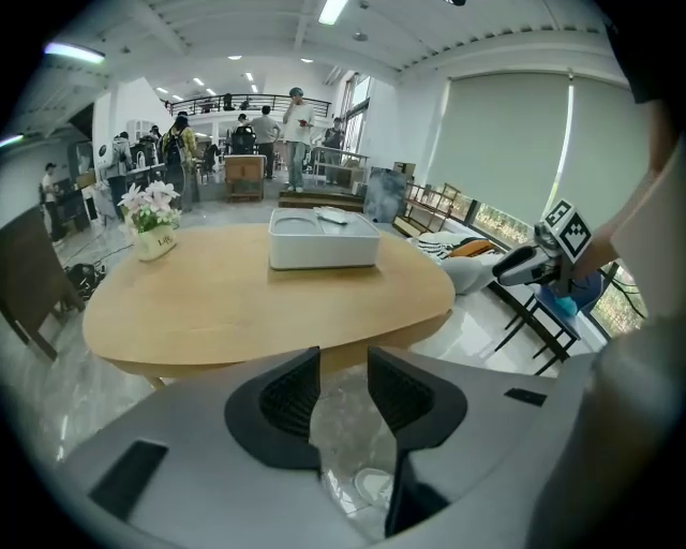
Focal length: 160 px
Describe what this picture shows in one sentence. A fisheye view over gripper jaws shows a wooden table with a white box and a potted flower arrangement, in a large bright room with several people in the background.
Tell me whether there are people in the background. Yes, several people.
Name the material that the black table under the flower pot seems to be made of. The table isn't black; it's light brown and looks like wood.
Tell me: the table @ (215, 301) or the white box-shaped tray @ (323, 241), which is nearer the camera? the table
